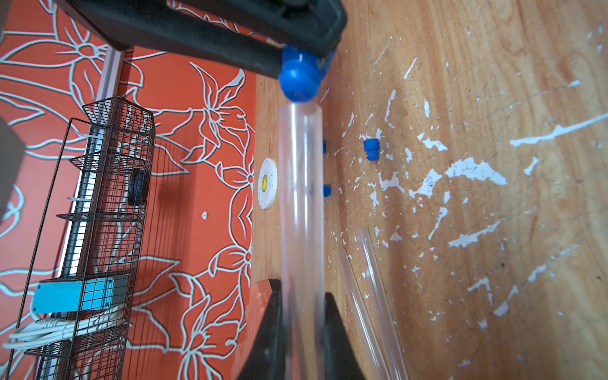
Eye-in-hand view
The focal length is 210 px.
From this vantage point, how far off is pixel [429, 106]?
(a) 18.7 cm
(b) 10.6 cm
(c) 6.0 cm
(a) 18.7 cm
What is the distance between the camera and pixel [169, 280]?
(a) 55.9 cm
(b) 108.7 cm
(a) 55.9 cm
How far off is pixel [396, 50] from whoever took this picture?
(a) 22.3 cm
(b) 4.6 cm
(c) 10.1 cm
(a) 22.3 cm
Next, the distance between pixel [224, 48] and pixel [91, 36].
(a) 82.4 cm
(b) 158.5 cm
(a) 82.4 cm
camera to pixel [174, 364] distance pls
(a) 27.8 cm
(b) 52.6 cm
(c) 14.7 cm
(b) 52.6 cm
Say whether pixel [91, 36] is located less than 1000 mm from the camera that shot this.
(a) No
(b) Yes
(b) Yes
